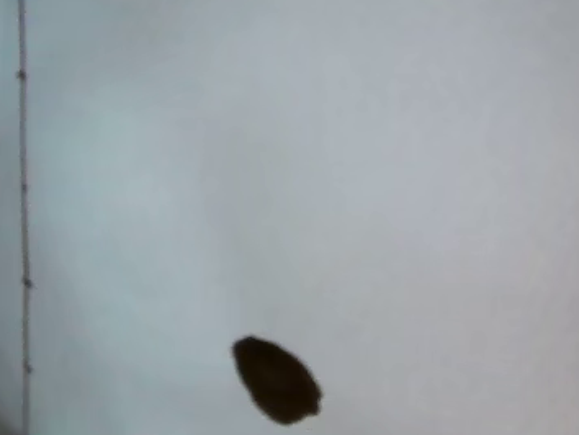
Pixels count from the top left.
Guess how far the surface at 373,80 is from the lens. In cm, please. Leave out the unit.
10.6

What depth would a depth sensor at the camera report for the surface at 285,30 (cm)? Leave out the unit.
11.5

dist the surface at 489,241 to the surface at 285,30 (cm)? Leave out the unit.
5.7

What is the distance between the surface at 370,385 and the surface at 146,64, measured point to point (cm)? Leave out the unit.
9.1

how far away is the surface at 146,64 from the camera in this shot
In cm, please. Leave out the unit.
13.9

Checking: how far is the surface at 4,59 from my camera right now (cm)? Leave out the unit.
17.3

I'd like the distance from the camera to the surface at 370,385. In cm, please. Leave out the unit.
12.0

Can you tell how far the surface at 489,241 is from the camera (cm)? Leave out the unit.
9.9

